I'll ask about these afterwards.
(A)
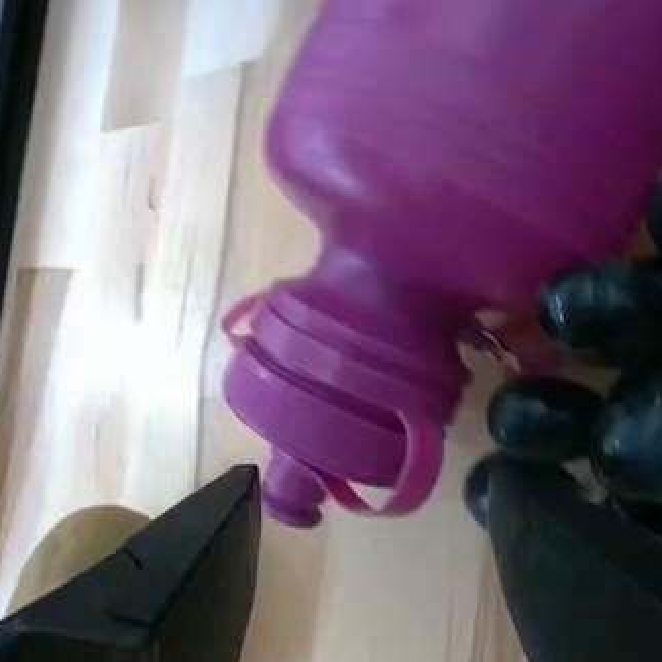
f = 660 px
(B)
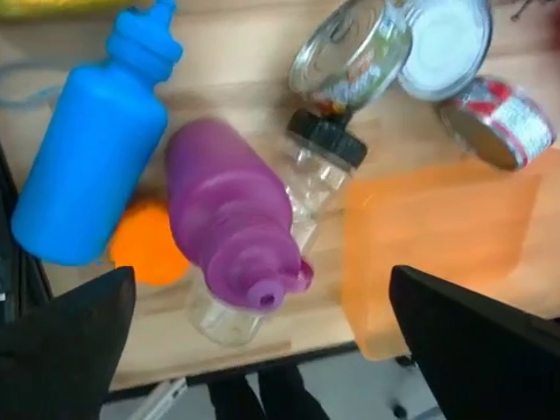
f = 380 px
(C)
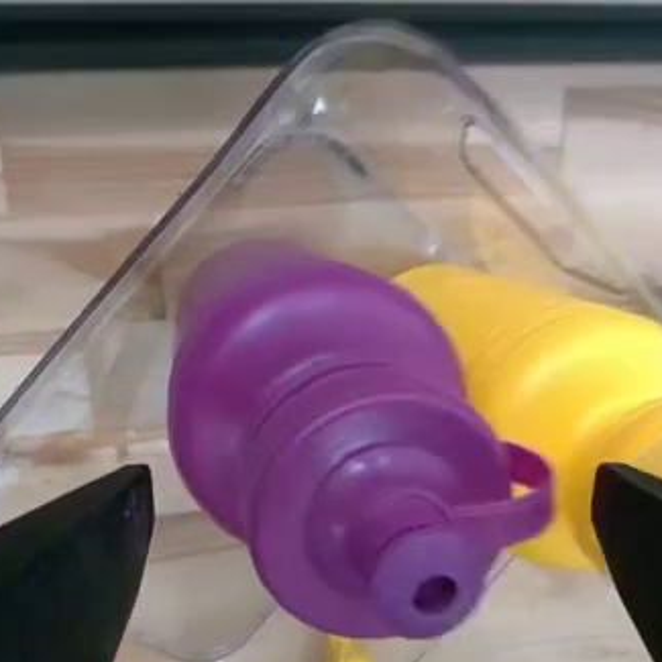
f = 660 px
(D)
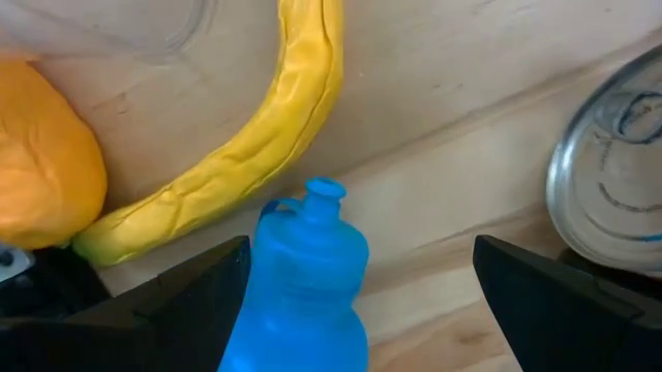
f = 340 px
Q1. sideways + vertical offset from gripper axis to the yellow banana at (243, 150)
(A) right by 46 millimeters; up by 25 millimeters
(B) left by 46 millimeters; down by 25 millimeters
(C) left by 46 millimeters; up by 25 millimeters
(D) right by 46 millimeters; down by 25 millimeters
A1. C

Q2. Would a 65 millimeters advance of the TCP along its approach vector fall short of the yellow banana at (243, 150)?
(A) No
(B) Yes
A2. A

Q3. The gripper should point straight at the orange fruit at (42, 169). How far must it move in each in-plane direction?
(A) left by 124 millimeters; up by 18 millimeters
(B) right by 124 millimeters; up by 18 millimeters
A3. A

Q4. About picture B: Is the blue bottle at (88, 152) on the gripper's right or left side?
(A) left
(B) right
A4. A

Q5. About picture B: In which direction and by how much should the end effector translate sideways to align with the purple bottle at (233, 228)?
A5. left by 9 millimeters

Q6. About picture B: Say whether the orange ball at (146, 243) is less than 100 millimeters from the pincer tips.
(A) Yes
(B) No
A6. B

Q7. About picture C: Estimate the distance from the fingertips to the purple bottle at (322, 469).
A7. 11 millimeters

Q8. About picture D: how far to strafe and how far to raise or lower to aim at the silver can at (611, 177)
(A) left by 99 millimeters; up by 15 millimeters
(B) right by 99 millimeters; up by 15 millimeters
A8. B

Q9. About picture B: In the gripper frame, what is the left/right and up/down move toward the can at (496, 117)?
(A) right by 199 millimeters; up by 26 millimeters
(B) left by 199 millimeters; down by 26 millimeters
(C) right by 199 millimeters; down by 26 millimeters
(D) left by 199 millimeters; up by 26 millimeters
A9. A

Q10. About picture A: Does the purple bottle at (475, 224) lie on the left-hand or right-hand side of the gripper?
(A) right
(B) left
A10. A

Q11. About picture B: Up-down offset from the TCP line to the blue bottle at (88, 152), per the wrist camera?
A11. up by 8 millimeters

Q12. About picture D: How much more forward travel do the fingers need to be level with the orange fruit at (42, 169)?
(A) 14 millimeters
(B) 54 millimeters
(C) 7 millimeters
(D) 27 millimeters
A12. D

